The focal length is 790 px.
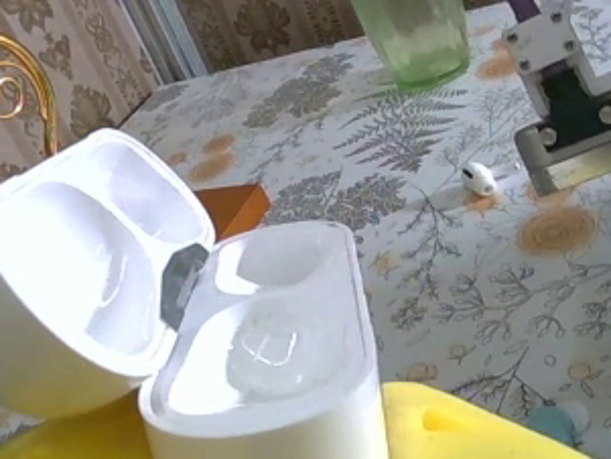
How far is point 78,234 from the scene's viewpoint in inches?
3.00

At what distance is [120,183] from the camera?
0.092 meters

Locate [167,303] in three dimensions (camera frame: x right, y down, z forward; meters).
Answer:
(-0.013, 0.007, 0.077)

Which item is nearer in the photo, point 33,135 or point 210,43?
point 33,135

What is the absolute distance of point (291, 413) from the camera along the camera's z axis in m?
0.063

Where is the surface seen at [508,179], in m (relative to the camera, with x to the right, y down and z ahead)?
(0.116, -0.029, 0.457)

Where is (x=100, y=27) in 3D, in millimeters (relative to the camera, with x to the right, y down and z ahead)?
(-216, -212, 809)

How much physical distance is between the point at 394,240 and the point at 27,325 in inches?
15.66

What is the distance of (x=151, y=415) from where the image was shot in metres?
0.067

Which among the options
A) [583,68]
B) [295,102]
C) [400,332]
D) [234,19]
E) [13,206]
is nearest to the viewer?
[13,206]

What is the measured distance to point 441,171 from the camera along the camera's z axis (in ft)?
1.622

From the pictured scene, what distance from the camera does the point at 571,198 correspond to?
423 mm

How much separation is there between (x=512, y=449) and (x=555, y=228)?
35.0cm

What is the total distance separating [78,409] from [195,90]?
760 millimetres

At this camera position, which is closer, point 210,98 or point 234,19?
point 210,98

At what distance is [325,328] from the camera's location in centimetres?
7.4

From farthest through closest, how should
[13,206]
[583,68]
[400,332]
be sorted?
[400,332]
[583,68]
[13,206]

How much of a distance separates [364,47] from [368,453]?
0.681 m

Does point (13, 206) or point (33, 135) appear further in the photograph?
point (33, 135)

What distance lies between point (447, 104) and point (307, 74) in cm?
19.4

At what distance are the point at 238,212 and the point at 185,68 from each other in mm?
421

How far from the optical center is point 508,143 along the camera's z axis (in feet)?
1.612

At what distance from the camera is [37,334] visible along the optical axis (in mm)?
61
